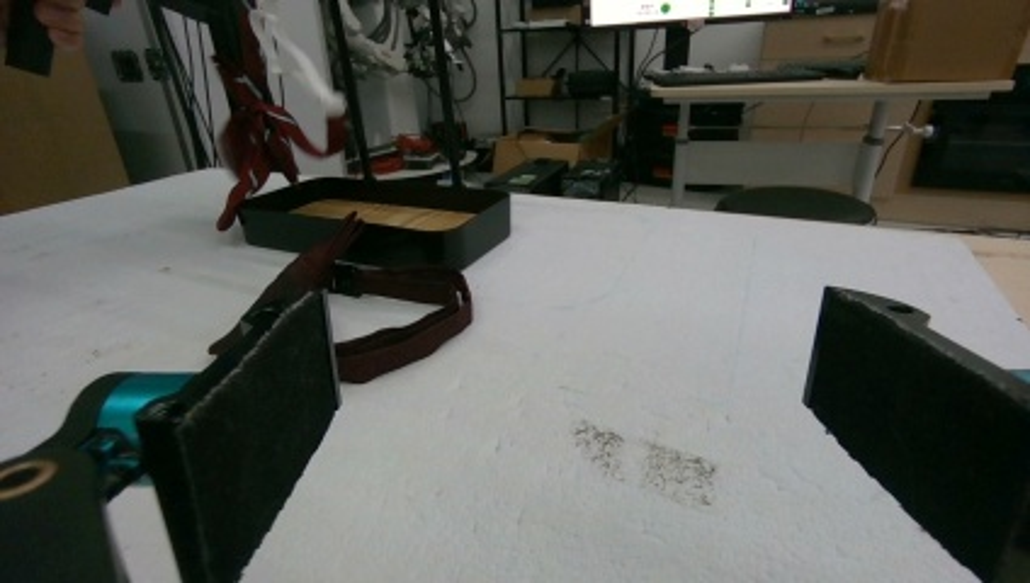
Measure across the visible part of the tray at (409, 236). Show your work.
Real size ≈ 20.0 cm
Edges: (239, 214), (508, 231)
Size in the image = √((508 − 239)² + (231 − 214)²) = 270 px
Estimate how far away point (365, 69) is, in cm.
288.0
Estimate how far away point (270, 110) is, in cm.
39.3
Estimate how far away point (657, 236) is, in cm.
37.8
